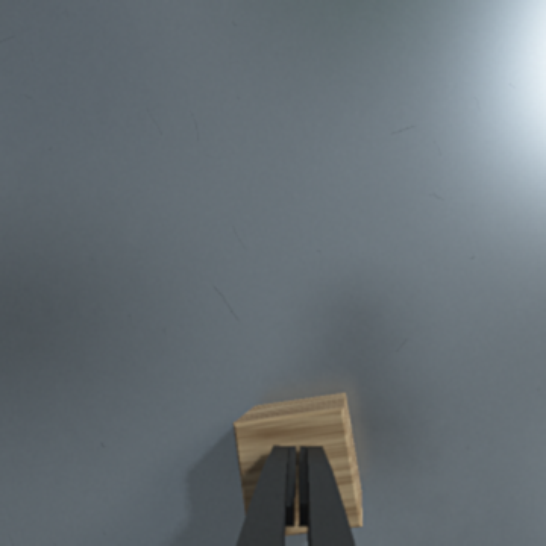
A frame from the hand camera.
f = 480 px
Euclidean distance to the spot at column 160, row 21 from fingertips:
0.16 m.
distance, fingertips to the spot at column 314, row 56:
0.13 m.
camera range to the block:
0.13 m.
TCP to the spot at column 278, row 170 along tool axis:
0.05 m.
